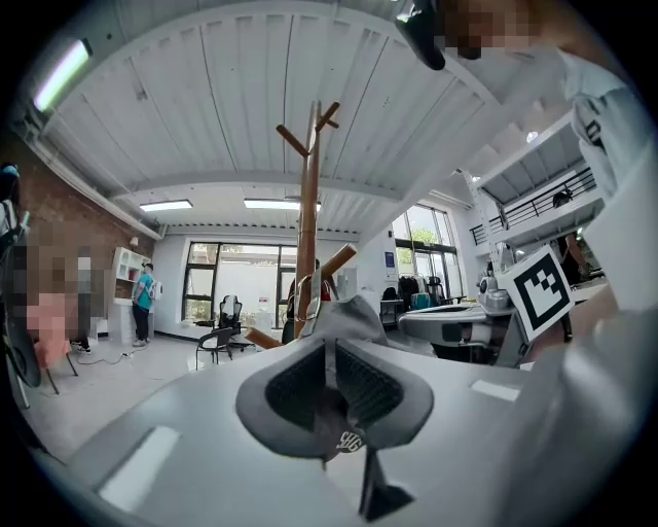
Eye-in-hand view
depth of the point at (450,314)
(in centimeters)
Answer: About 14.2 cm.
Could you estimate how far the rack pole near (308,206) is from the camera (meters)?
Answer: About 0.267 m.
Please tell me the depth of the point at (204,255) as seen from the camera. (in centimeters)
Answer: About 348.9 cm.
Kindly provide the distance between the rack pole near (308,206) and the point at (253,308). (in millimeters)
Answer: About 3886 mm.
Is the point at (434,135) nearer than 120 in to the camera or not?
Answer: Yes.
